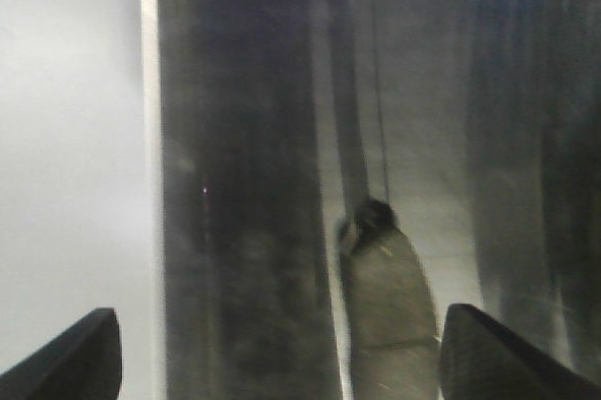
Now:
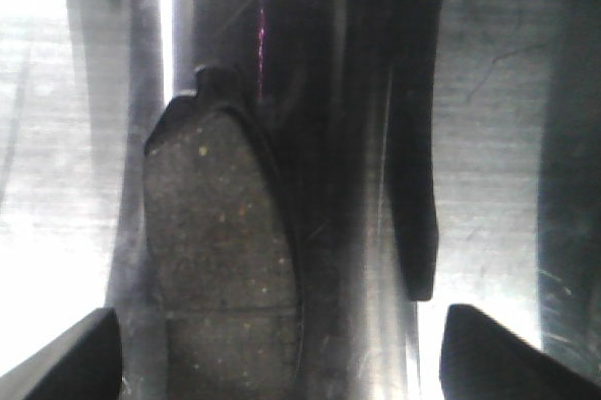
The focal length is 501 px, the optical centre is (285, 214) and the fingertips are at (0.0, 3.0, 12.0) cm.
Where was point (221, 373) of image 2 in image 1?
[397, 388]
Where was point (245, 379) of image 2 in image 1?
[412, 391]
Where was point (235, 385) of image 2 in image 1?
[406, 396]
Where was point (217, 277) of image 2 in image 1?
[394, 324]
